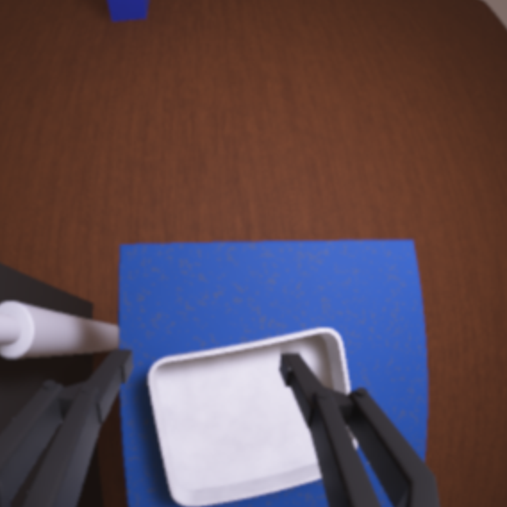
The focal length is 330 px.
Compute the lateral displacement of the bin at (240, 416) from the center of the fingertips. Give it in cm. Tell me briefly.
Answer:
4.7 centimeters right, approximately.
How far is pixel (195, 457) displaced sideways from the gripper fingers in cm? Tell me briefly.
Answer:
From here, 1.9 centimeters left.
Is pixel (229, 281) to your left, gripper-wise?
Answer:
No.
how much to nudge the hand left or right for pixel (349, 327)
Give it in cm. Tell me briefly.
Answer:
22.4 centimeters right, roughly.
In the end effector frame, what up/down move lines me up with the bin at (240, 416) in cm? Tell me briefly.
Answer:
Around 23.0 centimeters down, I think.
